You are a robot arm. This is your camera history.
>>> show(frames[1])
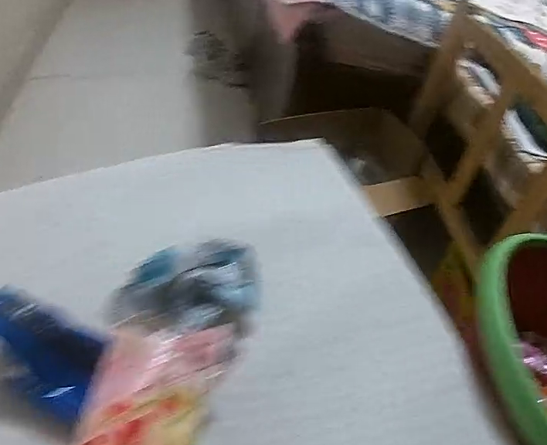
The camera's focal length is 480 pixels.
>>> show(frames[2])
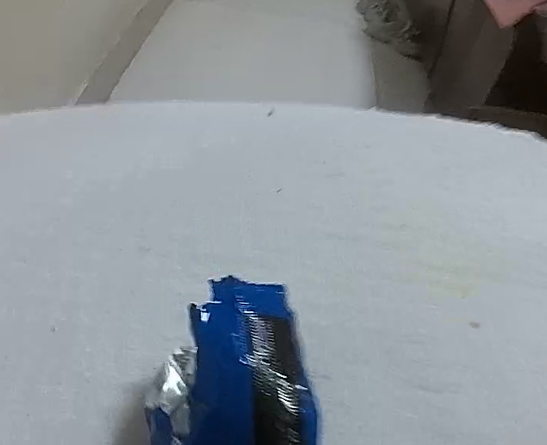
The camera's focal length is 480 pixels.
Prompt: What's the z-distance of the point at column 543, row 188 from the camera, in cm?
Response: 28.1

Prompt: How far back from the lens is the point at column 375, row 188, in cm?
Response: 24.7

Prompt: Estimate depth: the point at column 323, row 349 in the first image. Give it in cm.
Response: 30.7

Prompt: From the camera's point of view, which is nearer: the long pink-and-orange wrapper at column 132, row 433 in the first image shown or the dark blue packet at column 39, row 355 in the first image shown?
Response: long pink-and-orange wrapper

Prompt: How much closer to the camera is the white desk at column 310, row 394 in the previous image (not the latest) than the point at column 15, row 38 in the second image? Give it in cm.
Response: 30.1

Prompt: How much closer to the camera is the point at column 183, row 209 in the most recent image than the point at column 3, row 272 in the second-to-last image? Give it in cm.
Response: 9.2

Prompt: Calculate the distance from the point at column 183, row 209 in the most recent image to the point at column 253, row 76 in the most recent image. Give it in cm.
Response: 94.5

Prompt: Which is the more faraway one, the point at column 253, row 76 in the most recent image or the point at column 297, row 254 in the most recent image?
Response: point at column 253, row 76 in the most recent image

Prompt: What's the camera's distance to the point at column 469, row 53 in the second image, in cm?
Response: 87.4

